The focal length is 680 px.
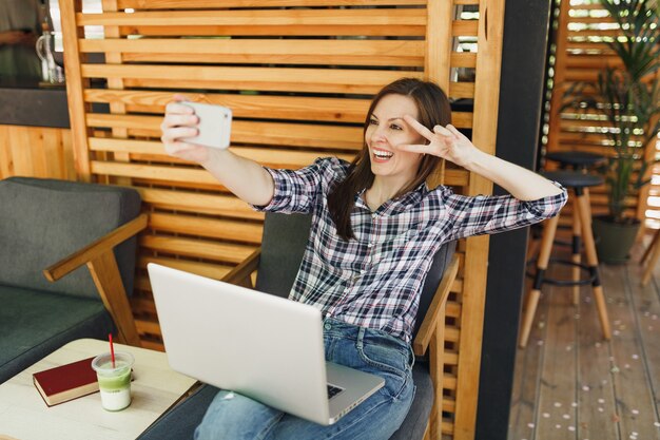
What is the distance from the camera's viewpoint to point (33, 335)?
2232 mm

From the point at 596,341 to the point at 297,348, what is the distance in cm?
248

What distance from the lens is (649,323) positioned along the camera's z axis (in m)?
3.54

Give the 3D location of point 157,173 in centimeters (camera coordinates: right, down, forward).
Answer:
(-68, -18, 268)

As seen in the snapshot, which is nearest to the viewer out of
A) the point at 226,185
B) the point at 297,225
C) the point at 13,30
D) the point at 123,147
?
the point at 226,185

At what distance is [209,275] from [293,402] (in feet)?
4.57

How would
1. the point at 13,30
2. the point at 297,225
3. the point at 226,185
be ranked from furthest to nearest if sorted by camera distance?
the point at 13,30
the point at 297,225
the point at 226,185

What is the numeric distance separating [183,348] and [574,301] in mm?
2879

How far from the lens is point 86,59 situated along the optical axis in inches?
107

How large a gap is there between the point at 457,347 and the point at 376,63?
1021 millimetres

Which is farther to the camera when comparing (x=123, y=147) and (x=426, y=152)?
(x=123, y=147)

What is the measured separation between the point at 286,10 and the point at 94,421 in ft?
4.76

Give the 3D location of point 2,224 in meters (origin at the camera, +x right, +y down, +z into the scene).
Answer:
(-1.29, 0.02, 2.67)

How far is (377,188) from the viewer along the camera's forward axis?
197 centimetres

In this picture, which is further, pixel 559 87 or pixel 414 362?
pixel 559 87

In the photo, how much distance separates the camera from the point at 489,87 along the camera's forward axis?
209 cm

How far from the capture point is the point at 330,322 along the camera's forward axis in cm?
184

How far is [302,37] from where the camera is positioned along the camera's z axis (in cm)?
244

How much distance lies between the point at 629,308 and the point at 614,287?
348 mm

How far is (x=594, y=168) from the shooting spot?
15.6 feet

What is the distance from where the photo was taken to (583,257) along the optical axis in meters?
4.58

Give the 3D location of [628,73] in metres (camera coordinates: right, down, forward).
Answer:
(1.84, -0.90, 4.18)

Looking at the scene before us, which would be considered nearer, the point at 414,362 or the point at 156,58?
the point at 414,362
